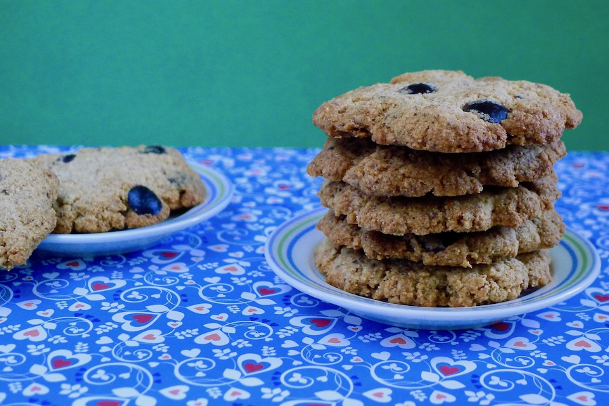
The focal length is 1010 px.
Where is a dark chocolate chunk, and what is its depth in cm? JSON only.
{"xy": [488, 111], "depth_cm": 41.8}
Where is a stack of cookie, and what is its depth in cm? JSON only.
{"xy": [441, 188], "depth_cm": 41.3}
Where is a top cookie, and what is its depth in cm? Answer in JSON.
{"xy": [449, 113], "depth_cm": 41.0}
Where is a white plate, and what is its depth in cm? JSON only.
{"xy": [313, 283], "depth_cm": 43.8}
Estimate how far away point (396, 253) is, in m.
0.429
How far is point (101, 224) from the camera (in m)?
0.497
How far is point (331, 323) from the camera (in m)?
0.438
